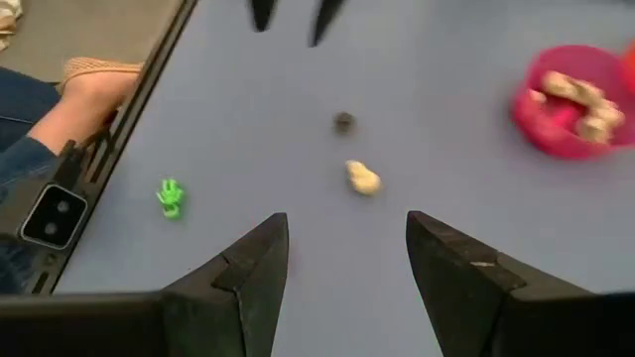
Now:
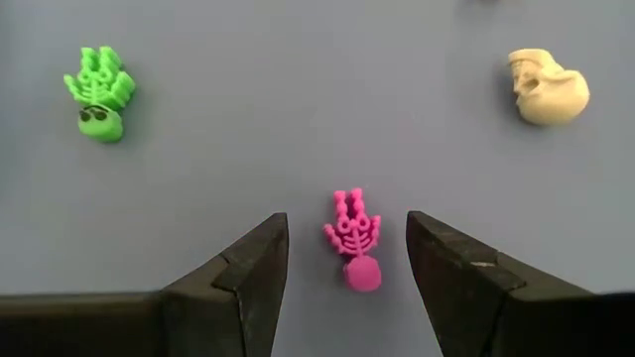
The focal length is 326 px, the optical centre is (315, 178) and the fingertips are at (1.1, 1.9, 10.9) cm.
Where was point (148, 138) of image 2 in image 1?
[193, 219]
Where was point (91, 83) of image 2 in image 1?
[167, 195]
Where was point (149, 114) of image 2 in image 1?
[191, 207]
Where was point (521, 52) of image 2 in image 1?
[348, 162]
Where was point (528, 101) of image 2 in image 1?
[353, 184]
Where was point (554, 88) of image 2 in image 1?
[360, 178]
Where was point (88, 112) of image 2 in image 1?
[167, 207]
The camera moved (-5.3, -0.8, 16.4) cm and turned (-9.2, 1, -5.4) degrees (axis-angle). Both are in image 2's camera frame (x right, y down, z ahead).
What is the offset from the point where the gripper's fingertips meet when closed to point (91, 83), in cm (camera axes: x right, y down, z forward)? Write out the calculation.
Match in image 1: (167, 195)
Lens distortion: small
With the camera's turn undone = (167, 195) rotated by (9.2, -1, 5.4) degrees = (160, 128)
Disparity in x = 160 - 91 = 69 px
Pixels from centre = 160 - 315 = -155 px
Depth = (focal length * move right - pixels from centre * move ahead) / disparity = (326 * (-5.3) - (-155) * 16.4) / 69 = (-1727.8 - (-2542)) / 69 = 814.2 / 69 = 11.8 cm
Right of the camera = (x - centre x) * depth / focal length = (91 - 315) * 11.8 / 326 = -8.1 cm
Down from the camera = (y - centre y) * depth / focal length = (83 - 178) * 11.8 / 326 = -3.4 cm
Offset = (right, down, depth) - fingertips = (-8.1, -3.4, 11.8) - (1.1, 1.9, 10.9) = (-9.2, -5.3, 0.9) cm
If I closed now, would that point be between the fingertips? no
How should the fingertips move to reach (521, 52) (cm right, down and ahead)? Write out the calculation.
Match in image 1: (348, 162)
Lens distortion: small
With the camera's turn undone = (348, 162) rotated by (9.2, -1, 5.4) degrees = (347, 112)
Disparity in x = 347 - 521 = -174 px
Pixels from centre = 347 - 315 = 32 px
Depth = (focal length * move right - pixels from centre * move ahead) / disparity = (326 * (-5.3) - 32 * 16.4) / (-174) = (-1727.8 - 524.8) / (-174) = -2252.6 / (-174) = 12.9 cm
Right of the camera = (x - centre x) * depth / focal length = (521 - 315) * 12.9 / 326 = 8.2 cm
Down from the camera = (y - centre y) * depth / focal length = (52 - 178) * 12.9 / 326 = -5.0 cm
Offset = (right, down, depth) - fingertips = (8.2, -5.0, 12.9) - (1.1, 1.9, 10.9) = (7.1, -6.9, 2.0) cm
If I closed now, would that point be between the fingertips? no
